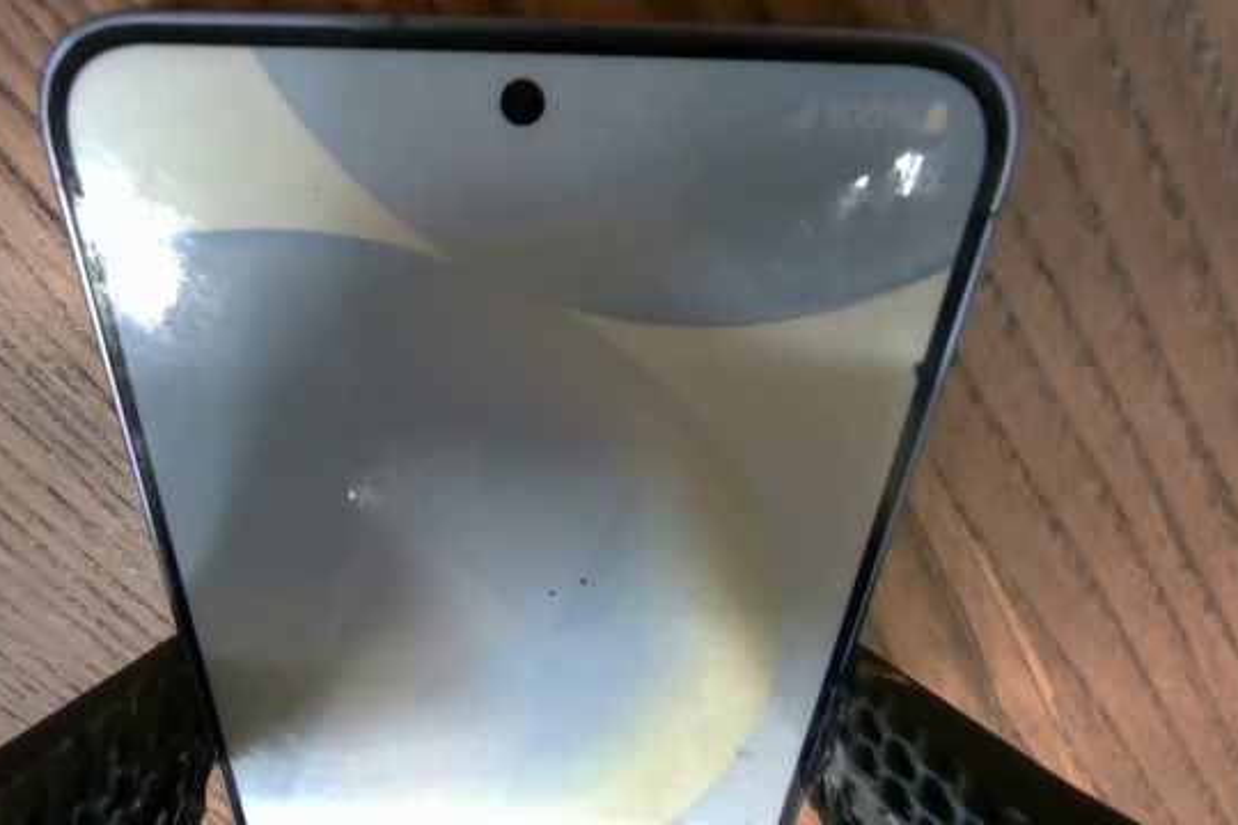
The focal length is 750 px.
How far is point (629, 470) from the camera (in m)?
0.072
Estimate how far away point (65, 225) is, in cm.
7.0
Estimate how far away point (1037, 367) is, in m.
0.076
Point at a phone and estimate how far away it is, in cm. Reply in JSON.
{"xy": [528, 273], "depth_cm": 6.3}
